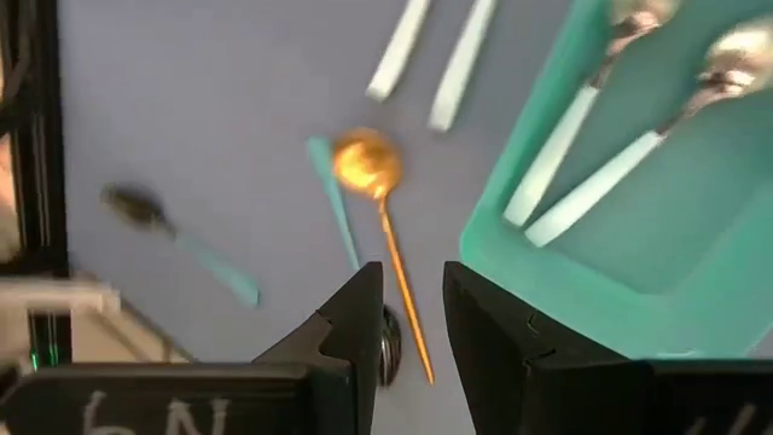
the gold spoon near 366,158 distance from fingertips (cm):
17
the silver spoon near 737,76 lateral side relative to the gripper:
right
Own-frame vertical fingertip shift toward the silver spoon near 737,76:
up
the light-blue handle near 230,276 left-right relation to gripper:
left
